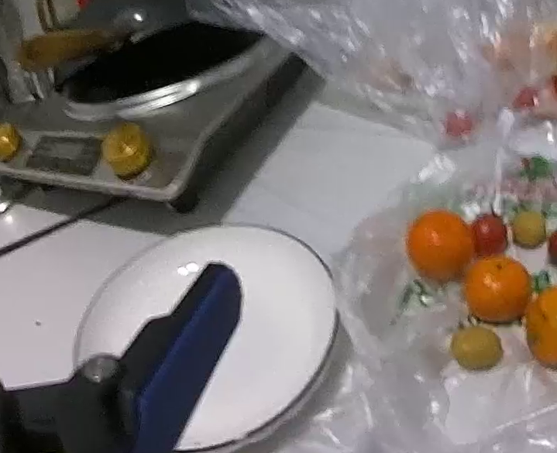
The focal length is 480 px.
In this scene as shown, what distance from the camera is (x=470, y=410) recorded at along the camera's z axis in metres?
0.224

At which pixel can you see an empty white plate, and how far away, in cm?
[257, 303], 32.1 cm

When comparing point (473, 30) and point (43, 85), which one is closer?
point (473, 30)

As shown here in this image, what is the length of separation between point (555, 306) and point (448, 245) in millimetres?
83

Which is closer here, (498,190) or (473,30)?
(498,190)

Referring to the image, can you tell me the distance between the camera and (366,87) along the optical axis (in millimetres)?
463

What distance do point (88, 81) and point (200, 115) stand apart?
20.6cm

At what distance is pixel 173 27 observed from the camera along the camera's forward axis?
0.526m

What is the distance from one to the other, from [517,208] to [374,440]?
0.204 m

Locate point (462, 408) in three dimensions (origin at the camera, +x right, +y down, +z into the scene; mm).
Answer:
(90, 100, 227)

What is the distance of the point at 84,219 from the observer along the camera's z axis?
470 millimetres

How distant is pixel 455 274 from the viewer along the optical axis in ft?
0.957

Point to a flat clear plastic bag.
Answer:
[536,419]

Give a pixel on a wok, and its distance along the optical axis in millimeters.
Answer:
(156, 78), 465 millimeters

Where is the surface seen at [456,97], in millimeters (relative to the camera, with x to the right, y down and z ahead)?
(160, -116, 396)

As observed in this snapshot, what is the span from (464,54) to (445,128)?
72 mm

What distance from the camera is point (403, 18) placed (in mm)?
384

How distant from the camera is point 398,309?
0.943 feet

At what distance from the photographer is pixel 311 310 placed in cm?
29.6

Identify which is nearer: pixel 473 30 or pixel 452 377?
pixel 452 377
